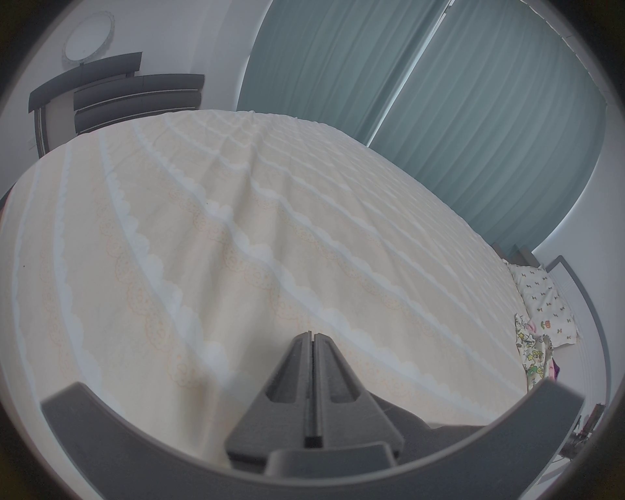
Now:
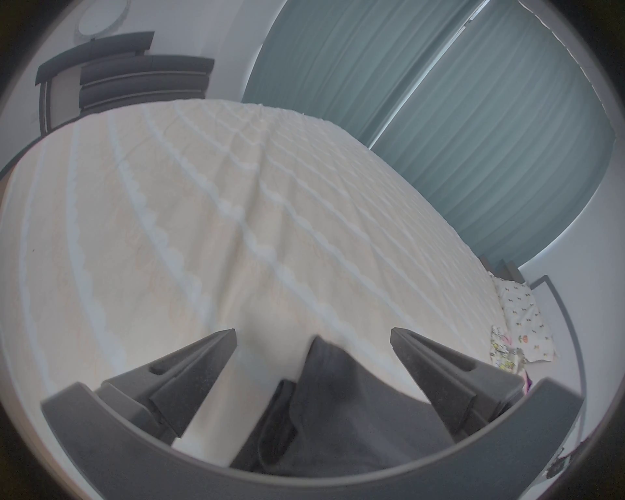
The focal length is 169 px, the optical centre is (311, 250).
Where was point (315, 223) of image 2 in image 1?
[315, 219]
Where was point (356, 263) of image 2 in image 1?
[366, 259]
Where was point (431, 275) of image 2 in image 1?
[448, 267]
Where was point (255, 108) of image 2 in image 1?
[246, 114]
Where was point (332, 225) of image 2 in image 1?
[335, 220]
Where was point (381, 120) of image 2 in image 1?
[376, 117]
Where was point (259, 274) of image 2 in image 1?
[250, 279]
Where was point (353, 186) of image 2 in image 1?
[354, 180]
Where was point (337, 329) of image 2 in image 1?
[350, 338]
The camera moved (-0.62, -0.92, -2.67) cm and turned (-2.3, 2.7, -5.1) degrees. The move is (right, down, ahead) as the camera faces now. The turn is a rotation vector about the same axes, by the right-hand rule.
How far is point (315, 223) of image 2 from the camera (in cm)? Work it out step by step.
Match in image 1: (315, 219)
Lens distortion: small
With the camera's turn undone = (315, 219) rotated by (2.3, -2.7, 5.1) degrees = (310, 212)
Shift in y = 212 - 223 = -11 px
Pixels from centre = 212 - 250 = -38 px
Depth = (focal length × move down - pixels from centre × move ahead) / shift = (169 × (-0.92) - (-38) × (-2.67)) / (-11) = (-155.48 - 101.46) / (-11) = -256.94 / (-11) = 23.4 cm
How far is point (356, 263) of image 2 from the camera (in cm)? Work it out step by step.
Match in image 1: (366, 259)
Lens distortion: small
With the camera's turn undone = (366, 259) rotated by (2.3, -2.7, 5.1) degrees = (357, 257)
Shift in y = 257 - 263 = -6 px, too small to triangulate
Depth ≈ 22.1 cm
